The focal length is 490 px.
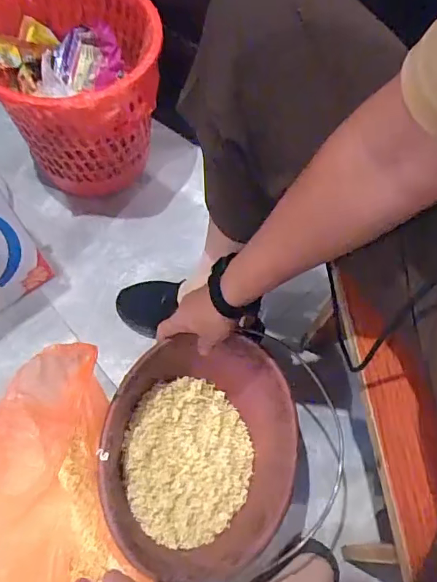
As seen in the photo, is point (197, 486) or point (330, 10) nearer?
point (330, 10)

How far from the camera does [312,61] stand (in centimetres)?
41.0

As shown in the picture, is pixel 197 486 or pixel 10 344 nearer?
pixel 197 486

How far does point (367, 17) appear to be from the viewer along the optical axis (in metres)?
0.393

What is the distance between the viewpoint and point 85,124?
69.4 centimetres

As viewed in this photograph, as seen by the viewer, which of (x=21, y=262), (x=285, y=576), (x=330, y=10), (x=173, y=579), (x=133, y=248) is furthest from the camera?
(x=133, y=248)

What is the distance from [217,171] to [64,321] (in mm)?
439

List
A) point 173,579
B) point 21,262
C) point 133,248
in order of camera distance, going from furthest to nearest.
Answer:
point 133,248 → point 21,262 → point 173,579

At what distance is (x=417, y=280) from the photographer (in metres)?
0.413

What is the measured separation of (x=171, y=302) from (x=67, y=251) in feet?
0.771

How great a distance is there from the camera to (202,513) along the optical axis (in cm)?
61.1

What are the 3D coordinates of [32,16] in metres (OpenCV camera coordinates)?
(-0.307, -0.453, 0.816)

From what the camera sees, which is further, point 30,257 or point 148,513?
point 30,257

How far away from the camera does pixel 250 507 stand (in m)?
0.664

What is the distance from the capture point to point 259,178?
0.473 m

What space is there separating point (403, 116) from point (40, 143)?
0.621 metres

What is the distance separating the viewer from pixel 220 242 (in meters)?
0.638

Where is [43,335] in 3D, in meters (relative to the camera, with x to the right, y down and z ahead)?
(-0.283, 0.073, 0.793)

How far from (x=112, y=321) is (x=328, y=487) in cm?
42.2

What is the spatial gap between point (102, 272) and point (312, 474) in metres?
0.469

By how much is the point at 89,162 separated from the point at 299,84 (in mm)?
472

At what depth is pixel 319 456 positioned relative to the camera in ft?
2.342

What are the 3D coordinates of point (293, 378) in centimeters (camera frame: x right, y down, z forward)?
(11.4, 13.5, 75.2)
